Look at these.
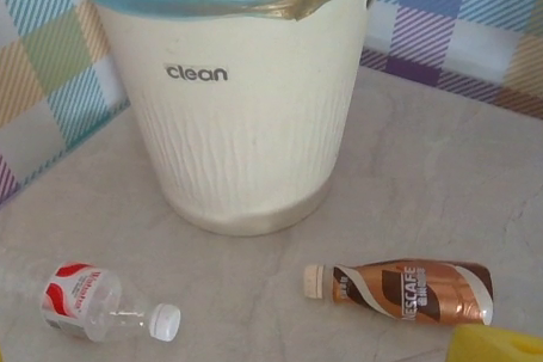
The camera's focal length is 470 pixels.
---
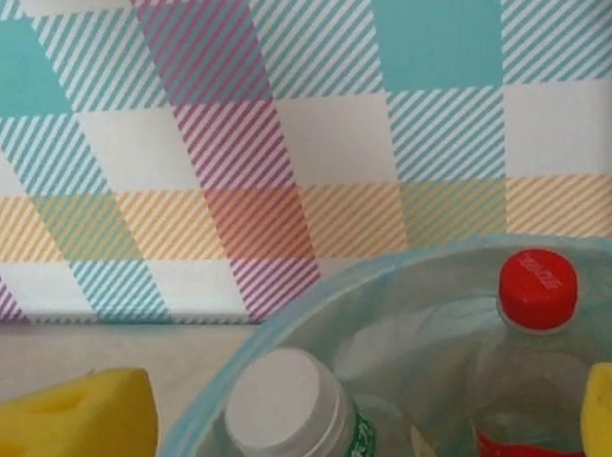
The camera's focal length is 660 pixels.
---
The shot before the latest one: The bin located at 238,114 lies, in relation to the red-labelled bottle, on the right side of it in the image.
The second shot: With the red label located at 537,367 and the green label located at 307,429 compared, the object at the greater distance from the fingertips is the red label.
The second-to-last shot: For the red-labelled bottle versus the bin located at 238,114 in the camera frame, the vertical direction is down.
